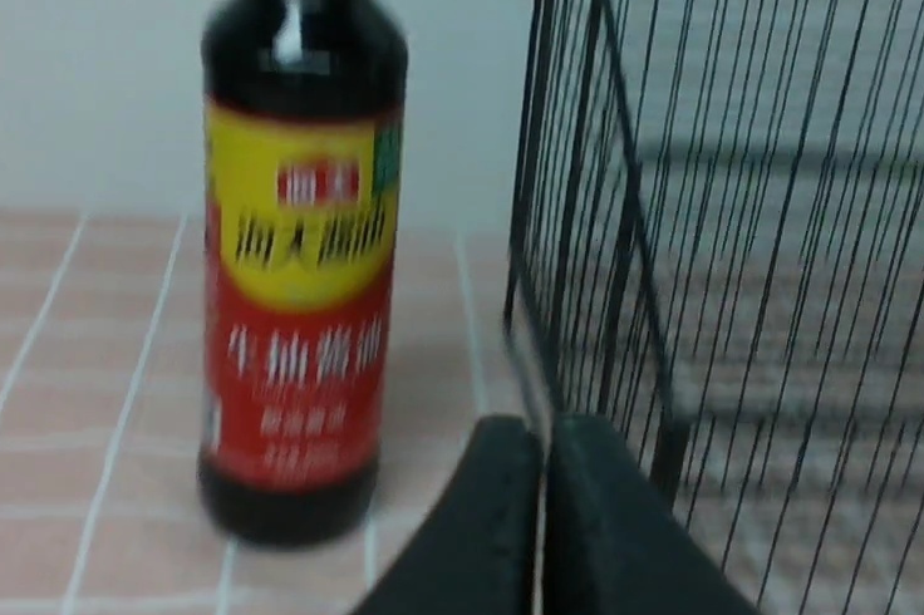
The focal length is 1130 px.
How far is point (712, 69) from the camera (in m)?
0.589
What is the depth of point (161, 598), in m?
0.390
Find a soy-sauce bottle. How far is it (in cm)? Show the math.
Pixel: (296, 226)
Edges: (205, 147), (402, 149)
Size in pixels = sqrt((402 - 205)^2 + (149 - 147)^2) = 197 px
Real size: about 5.8 cm
Depth = focal length * real size / size in pixels = 1130 * 5.8 / 197 = 33.3 cm
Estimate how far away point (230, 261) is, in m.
0.347
